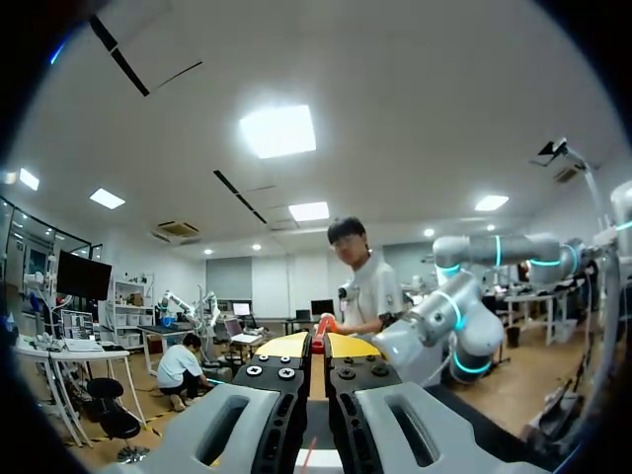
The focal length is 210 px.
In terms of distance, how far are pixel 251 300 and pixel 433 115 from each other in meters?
5.31

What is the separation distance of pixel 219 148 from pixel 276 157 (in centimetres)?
61.7

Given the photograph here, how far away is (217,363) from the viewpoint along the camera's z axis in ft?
7.32

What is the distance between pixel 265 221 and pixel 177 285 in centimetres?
317.3

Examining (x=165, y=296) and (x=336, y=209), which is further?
(x=336, y=209)

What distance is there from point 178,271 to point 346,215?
4.49m

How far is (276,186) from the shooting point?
2597 mm

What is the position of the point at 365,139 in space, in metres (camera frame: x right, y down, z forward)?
(0.447, -1.038, 1.861)

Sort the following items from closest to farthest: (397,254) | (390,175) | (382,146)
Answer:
(382,146)
(390,175)
(397,254)

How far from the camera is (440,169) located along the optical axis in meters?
2.33

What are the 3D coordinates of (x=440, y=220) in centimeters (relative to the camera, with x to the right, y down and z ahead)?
(263.1, -51.5, 403.0)

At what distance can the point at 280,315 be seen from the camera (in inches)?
194.04

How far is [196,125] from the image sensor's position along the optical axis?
1.38m

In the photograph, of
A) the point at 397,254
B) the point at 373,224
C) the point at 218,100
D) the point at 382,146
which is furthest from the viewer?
the point at 397,254

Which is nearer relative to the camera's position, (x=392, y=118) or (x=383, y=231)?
(x=392, y=118)

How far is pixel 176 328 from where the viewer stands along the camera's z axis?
2.37 meters

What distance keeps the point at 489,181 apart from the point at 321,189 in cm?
279.5

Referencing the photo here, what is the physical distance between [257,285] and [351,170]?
3.93 meters

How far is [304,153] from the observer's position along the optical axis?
2028 millimetres

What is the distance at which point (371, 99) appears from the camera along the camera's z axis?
1.36 m

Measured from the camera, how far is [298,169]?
2.30m

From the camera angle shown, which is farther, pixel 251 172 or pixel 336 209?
pixel 336 209

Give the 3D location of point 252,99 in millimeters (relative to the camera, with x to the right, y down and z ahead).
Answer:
(-528, -1119, 1266)
